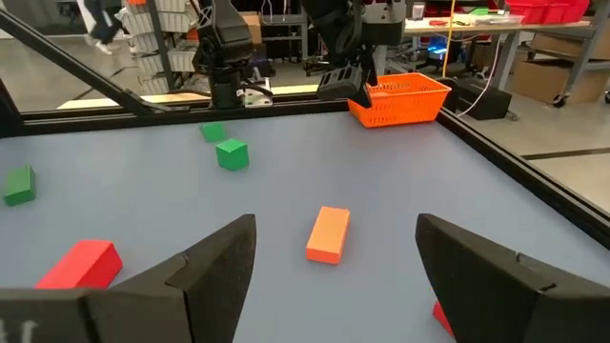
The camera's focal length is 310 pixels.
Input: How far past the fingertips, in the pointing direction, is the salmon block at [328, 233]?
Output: 146 millimeters along the approach axis.
